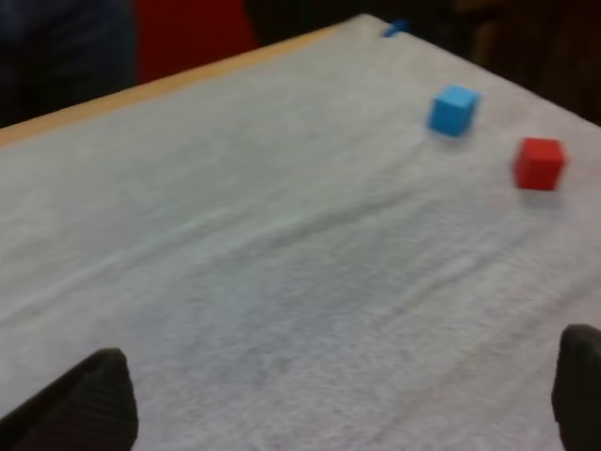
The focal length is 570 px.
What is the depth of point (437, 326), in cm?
44.9
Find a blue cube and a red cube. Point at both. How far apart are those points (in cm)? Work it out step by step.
Blue cube: pixel (455, 103), depth ≈ 62.4 cm
Red cube: pixel (541, 160), depth ≈ 55.5 cm
Offset across the image ≈ 9.6 cm
Depth offset = 62.4 − 55.5 = 6.9 cm
Straight-line distance = √(offset across the image² + depth offset²) = √(9.6² + 6.9²) = 11.8 cm
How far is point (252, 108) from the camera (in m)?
0.666
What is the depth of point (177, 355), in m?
0.424
